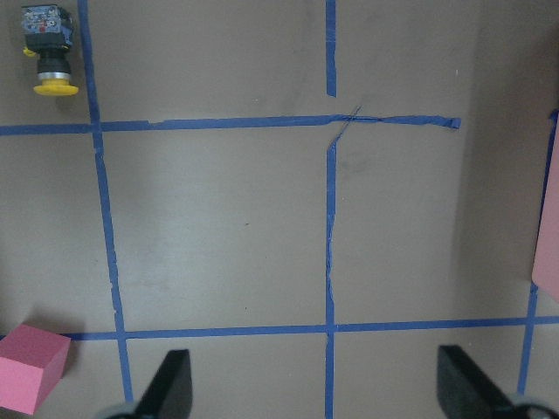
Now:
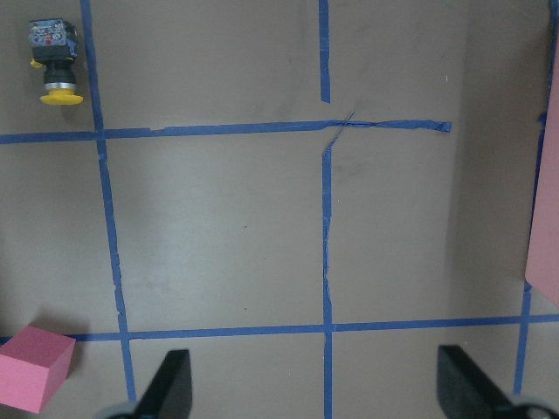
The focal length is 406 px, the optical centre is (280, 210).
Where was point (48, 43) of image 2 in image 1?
[42, 30]
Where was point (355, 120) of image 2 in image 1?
[362, 114]
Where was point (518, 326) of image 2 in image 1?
[523, 327]
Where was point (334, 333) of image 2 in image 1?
[336, 333]
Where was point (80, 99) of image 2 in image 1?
[75, 89]
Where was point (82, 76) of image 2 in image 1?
[77, 66]
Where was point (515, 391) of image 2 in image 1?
[519, 393]
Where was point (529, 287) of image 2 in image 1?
[536, 288]
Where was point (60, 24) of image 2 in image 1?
[55, 11]
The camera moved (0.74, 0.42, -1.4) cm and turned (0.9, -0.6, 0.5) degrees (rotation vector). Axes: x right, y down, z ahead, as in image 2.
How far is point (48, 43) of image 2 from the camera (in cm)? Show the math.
Match in image 1: (42, 30)
Lens distortion: small
Without the rotation = (42, 30) rotated by (-0.9, 0.6, -0.5) degrees = (48, 41)
Shift in y = 41 − 43 = -2 px, too small to triangulate
Depth ≈ 38.9 cm
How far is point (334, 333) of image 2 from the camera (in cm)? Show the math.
Match in image 1: (336, 333)
Lens distortion: small
Without the rotation = (336, 333) rotated by (-0.9, 0.6, -0.5) degrees = (342, 340)
Shift in x = 342 − 334 = 8 px, too small to triangulate
Depth ≈ 48.1 cm
